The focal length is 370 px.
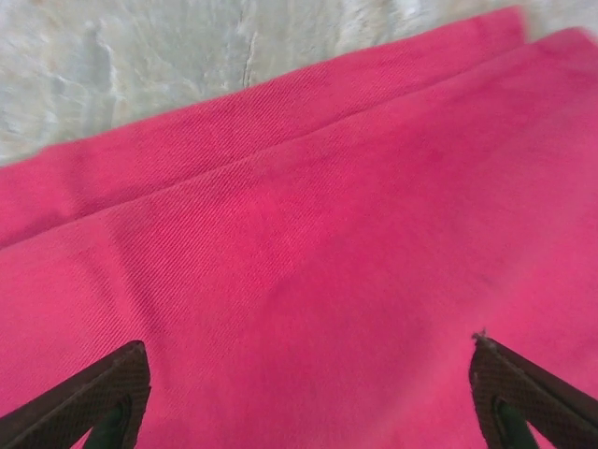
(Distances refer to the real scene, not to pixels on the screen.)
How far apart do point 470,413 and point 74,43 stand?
9.97 inches

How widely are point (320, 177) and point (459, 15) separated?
0.366ft

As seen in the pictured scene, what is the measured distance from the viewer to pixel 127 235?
0.165 meters

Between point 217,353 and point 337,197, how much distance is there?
3.51 inches

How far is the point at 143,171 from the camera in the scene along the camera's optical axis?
6.66 inches

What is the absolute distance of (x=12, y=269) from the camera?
0.533 feet

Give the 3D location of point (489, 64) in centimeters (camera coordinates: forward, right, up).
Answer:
(18.3, 9.4, 8.1)

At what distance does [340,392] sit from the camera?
6.23 inches

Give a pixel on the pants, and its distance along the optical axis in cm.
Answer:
(308, 282), 16.9 cm

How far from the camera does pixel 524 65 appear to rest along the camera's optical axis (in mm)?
184

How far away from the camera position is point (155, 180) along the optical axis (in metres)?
0.170

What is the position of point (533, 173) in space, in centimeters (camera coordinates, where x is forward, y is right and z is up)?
(17.6, 11.2, 2.5)

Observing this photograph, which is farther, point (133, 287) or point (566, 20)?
point (566, 20)

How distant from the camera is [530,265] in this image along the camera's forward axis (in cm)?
17.1

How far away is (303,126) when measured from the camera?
0.575 ft

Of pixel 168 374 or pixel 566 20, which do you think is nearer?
pixel 168 374

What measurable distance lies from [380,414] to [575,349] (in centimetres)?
9.8
